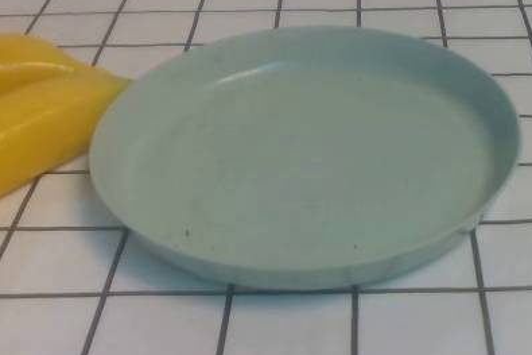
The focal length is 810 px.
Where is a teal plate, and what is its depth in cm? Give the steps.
Position in the image: (303, 158)
Edge pixels: (90, 158), (516, 158)
Size in the image = 516 - 90 = 426 px
Actual size ≈ 19.0 cm
Depth = focal length * actual size / size in the image = 810 * 19.0 / 426 = 36.1 cm
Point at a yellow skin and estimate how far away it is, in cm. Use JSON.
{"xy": [31, 128], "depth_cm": 36.6}
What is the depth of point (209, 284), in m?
0.332
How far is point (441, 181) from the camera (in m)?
0.374
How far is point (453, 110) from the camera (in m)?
0.416
